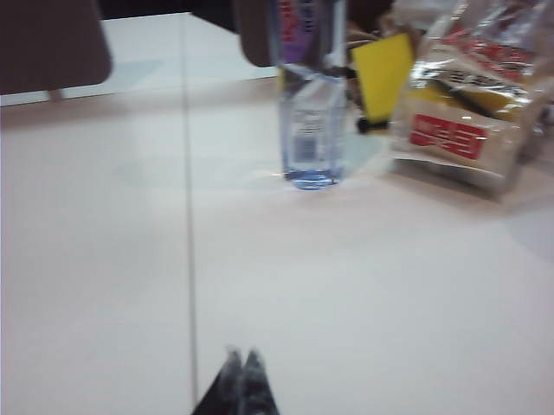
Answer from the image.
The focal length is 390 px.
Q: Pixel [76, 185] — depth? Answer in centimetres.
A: 41.0
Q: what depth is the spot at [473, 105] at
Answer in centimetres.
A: 34.0
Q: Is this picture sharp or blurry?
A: Somewhat blurry
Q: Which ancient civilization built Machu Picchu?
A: The Inca
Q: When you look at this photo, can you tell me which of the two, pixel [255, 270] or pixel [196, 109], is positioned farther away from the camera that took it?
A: pixel [196, 109]
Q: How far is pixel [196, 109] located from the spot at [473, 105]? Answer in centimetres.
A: 37.2
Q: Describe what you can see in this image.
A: A white tabletop with a thin seam running across it fills most of the view. Near the top are a clear bottle with a purple label, a yellow item and a shiny plastic package with a red label, with dark brown shapes behind them. The dark tip of a gripper shows at the bottom edge.
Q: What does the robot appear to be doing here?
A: The gripper is over a mostly clear white surface and isn't holding anything, so the exact task isn't clear.
